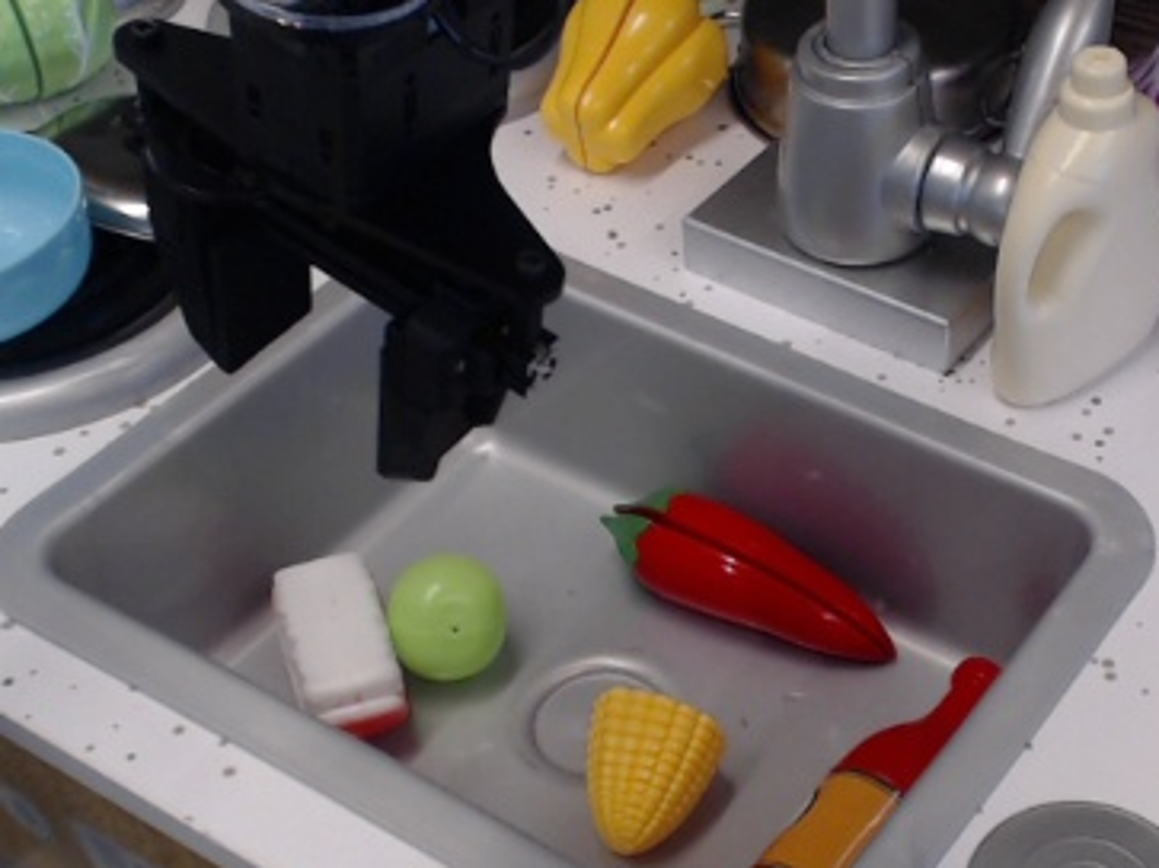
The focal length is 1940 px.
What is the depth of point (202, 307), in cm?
39.4
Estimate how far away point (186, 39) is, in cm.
37.3
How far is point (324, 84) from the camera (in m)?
0.334
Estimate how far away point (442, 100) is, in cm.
35.8
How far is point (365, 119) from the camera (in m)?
0.340
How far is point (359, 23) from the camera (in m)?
0.320
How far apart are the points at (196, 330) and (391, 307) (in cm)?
5.5
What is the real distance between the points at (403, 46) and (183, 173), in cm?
6.3
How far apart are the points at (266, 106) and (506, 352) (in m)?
0.060
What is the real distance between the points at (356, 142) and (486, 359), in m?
0.048
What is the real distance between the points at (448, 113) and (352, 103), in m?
0.029
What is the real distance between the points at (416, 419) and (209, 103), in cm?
7.0
